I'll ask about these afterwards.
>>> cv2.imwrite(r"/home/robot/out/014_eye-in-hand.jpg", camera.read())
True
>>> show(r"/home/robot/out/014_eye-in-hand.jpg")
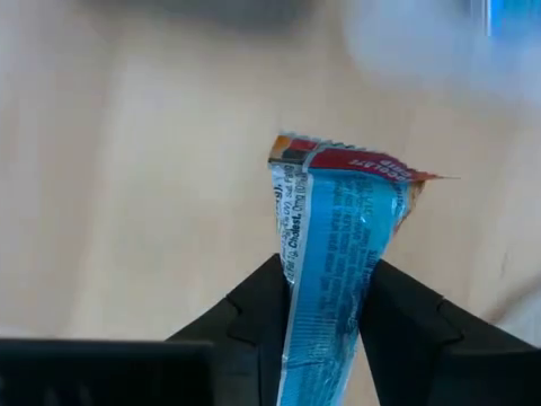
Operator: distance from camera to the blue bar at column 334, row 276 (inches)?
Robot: 3.2 inches
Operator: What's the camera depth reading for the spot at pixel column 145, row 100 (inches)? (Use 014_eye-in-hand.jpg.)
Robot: 6.6 inches
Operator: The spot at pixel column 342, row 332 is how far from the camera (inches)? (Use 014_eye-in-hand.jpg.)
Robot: 3.4 inches
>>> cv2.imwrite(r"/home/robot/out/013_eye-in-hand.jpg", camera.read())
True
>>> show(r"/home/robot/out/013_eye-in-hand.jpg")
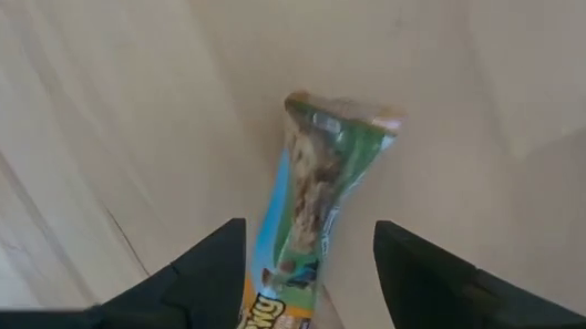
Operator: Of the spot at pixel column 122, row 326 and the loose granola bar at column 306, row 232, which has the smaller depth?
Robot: the spot at pixel column 122, row 326
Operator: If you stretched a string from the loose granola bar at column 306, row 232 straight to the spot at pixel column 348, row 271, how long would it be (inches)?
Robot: 1.3 inches
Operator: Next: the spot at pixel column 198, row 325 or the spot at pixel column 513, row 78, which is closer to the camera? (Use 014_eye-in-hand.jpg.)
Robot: the spot at pixel column 198, row 325
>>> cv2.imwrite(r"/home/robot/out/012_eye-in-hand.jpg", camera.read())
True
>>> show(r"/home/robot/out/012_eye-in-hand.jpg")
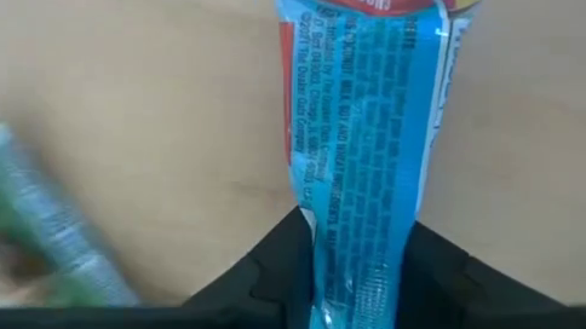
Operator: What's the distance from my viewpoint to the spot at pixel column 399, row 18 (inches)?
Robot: 2.6 inches
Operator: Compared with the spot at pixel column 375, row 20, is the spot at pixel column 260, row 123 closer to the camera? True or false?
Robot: false
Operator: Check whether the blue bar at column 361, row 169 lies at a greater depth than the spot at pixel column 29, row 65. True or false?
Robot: false
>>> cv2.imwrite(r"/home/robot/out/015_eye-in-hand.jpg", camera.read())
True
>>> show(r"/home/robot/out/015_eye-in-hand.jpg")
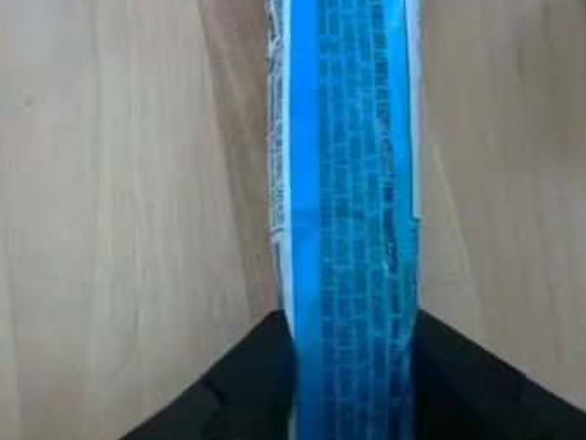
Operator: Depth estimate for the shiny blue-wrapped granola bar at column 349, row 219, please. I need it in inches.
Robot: 3.7 inches
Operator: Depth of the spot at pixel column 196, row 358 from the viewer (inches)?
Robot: 4.2 inches
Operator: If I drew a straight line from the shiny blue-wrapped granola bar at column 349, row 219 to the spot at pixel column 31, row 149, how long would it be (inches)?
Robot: 2.7 inches
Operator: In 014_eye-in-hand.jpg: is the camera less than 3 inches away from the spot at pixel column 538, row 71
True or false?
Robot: false
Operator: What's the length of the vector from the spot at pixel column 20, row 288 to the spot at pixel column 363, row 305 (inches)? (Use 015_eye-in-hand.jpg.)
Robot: 2.7 inches
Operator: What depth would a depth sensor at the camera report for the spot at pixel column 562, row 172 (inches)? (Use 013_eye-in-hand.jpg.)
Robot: 6.2 inches
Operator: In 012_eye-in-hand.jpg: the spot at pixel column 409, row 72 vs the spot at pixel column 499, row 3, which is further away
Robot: the spot at pixel column 499, row 3
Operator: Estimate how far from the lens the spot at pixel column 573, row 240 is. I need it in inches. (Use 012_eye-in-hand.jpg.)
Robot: 4.3 inches
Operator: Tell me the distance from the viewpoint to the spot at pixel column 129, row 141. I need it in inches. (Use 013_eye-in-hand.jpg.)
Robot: 5.6 inches
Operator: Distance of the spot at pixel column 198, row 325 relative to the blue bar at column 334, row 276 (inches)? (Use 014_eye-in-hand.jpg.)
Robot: 1.2 inches
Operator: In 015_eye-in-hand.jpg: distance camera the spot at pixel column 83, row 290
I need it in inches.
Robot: 4.3 inches
